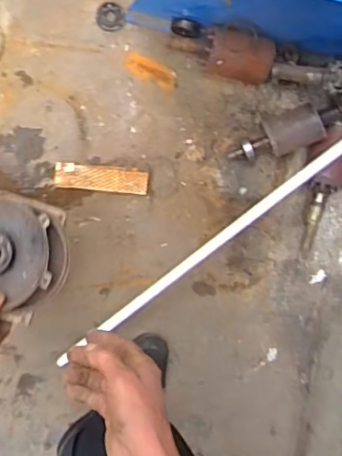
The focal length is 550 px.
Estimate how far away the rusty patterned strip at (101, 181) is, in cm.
92.2
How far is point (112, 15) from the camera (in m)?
0.909
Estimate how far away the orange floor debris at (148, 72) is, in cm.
93.2
